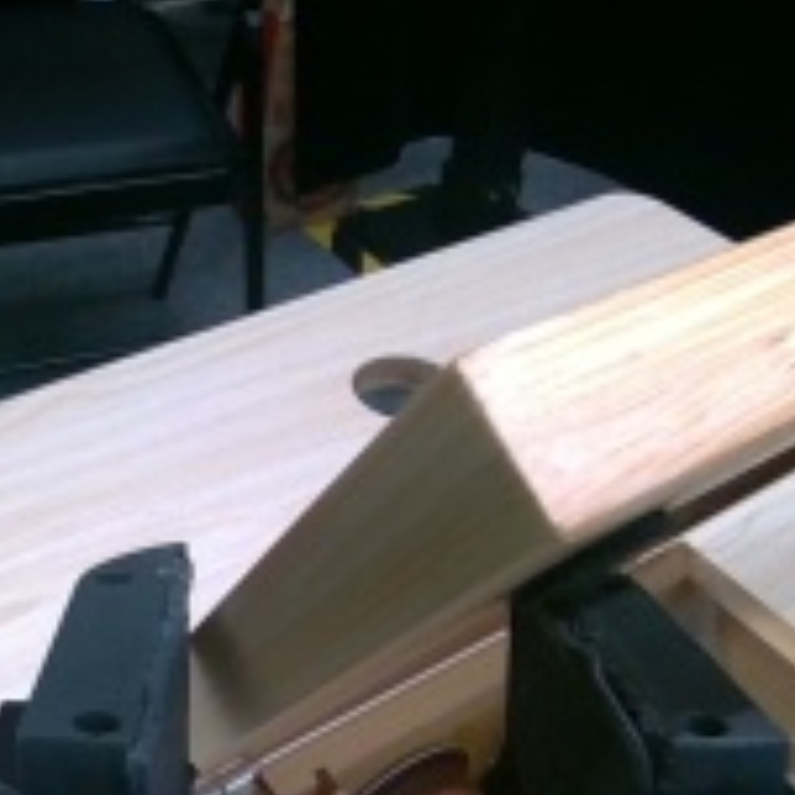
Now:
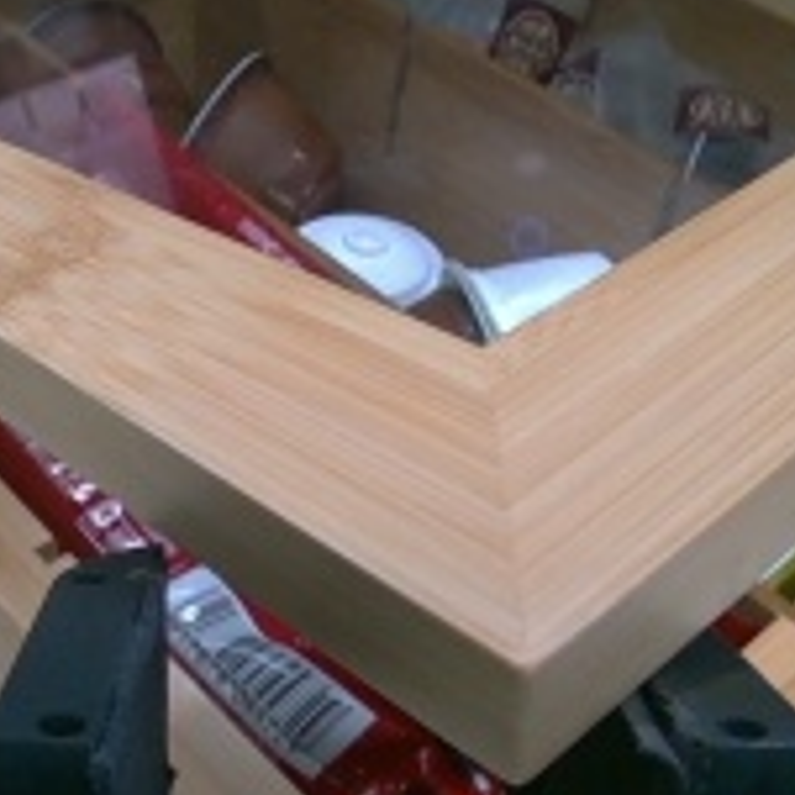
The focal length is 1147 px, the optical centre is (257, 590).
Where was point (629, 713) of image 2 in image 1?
on the gripper
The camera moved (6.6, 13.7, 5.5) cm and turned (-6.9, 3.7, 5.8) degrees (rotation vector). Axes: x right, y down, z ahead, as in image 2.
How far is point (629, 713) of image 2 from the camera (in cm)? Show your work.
Same point in image 1: it moves with the camera, so can't triangulate
Depth ≈ 7.9 cm
